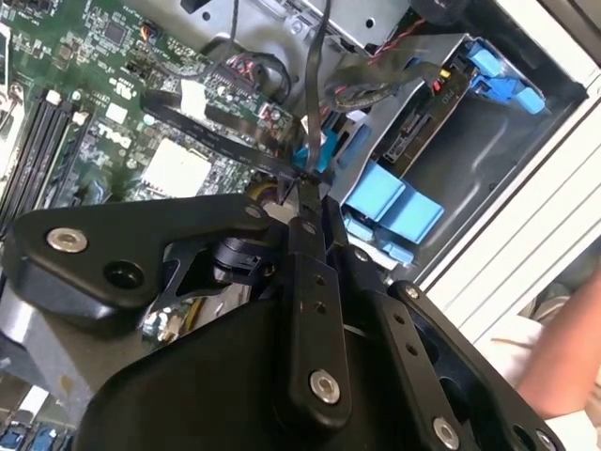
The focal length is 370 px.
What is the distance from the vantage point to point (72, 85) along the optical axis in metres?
0.278

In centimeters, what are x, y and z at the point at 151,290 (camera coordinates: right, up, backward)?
(-2.8, -1.2, -6.9)

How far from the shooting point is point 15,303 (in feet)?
0.212

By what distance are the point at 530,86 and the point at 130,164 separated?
0.287 m

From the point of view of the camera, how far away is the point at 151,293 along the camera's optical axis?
2.71 inches

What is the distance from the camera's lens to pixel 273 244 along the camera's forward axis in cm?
11.0

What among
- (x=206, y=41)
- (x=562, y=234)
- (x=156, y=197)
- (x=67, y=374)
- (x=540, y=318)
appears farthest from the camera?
(x=540, y=318)

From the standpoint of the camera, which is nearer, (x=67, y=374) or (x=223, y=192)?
(x=67, y=374)

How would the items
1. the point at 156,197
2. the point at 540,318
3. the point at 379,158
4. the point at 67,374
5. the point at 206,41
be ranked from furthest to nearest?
the point at 540,318, the point at 156,197, the point at 206,41, the point at 379,158, the point at 67,374

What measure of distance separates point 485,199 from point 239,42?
21.6 cm

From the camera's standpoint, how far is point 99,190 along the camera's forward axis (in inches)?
12.34

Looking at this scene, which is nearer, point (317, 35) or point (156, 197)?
point (317, 35)

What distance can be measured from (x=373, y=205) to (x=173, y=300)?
133 millimetres

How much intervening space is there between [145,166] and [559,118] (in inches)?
11.32

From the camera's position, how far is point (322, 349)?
0.072m

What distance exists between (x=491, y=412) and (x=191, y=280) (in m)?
0.080

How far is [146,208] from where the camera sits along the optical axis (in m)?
0.088

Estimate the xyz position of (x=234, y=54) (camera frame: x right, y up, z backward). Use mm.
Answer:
(-52, 135, -294)

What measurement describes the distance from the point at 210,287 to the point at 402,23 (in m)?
0.197

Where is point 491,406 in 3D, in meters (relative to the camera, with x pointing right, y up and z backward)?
(0.043, -0.041, -0.083)

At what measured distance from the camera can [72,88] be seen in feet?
0.915

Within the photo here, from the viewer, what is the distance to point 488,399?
0.085m

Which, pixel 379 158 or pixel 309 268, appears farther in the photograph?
pixel 379 158
